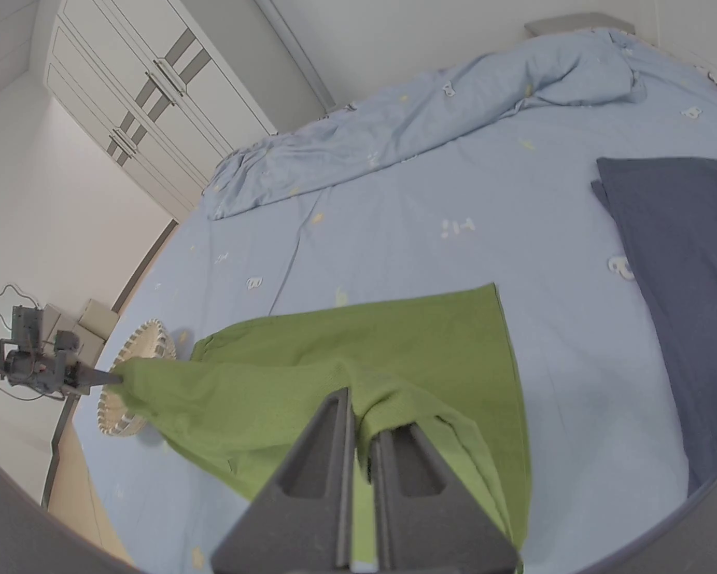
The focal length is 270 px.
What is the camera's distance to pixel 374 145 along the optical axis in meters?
0.557

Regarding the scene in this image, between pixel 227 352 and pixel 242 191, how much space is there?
62.2 cm

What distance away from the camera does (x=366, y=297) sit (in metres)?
0.379

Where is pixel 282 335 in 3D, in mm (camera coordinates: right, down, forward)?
(-115, 74, 398)

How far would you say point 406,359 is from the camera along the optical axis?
0.972ft

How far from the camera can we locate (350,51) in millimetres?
1128

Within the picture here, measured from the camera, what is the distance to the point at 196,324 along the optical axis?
562mm

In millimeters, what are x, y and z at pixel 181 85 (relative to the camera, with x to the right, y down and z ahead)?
(-890, -979, 950)

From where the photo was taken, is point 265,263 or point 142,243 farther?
point 142,243

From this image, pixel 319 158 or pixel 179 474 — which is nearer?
pixel 179 474

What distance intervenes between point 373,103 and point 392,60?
0.843 meters

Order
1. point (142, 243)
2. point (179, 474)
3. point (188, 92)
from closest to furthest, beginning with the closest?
point (179, 474) < point (188, 92) < point (142, 243)

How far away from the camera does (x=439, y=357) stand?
0.282 metres

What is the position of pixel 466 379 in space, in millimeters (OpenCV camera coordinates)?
(108, 95, 256)

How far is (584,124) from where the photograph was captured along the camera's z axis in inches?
13.57

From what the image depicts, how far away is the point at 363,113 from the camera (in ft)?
2.180

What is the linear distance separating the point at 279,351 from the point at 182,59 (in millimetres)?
1402

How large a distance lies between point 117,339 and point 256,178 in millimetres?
807

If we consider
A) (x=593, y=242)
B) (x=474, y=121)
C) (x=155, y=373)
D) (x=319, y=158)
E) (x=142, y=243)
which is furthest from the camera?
(x=142, y=243)

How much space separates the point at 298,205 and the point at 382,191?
242 millimetres

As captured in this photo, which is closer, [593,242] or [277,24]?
[593,242]

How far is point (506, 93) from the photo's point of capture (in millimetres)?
430

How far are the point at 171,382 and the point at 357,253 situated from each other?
0.326 m
